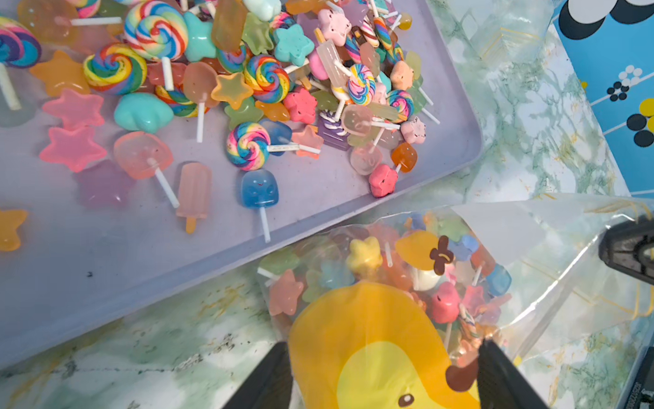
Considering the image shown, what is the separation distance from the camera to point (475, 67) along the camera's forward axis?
1.129 ft

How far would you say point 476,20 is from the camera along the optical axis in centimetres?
31.2

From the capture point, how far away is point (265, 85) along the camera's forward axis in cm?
19.7

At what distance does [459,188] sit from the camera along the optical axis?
11.01 inches

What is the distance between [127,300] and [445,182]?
23.5 cm

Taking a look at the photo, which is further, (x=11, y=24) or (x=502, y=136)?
(x=502, y=136)

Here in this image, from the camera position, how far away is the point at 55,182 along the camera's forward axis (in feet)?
0.54

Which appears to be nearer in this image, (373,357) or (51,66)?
(373,357)

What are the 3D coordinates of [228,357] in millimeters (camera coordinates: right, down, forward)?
(-48, 73, 180)

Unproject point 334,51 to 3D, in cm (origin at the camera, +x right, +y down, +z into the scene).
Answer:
(0.7, -9.5, 20.2)

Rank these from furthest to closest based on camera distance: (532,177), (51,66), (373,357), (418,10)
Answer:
(532,177)
(418,10)
(51,66)
(373,357)

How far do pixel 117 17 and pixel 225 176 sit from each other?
8.9 centimetres

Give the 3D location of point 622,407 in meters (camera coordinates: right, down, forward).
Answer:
(0.318, 0.206, 0.303)

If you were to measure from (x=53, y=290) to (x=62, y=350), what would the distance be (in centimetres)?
2.4

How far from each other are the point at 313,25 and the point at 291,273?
5.73 inches

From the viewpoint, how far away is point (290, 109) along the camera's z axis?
0.695ft

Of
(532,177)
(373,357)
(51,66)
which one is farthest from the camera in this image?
(532,177)

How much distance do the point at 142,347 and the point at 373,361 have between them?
0.11 meters

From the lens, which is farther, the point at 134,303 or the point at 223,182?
the point at 223,182

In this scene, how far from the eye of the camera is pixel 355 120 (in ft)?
0.73

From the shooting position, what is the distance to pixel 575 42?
19.81 inches

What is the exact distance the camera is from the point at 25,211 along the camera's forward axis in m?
0.16

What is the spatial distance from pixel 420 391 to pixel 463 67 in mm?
319
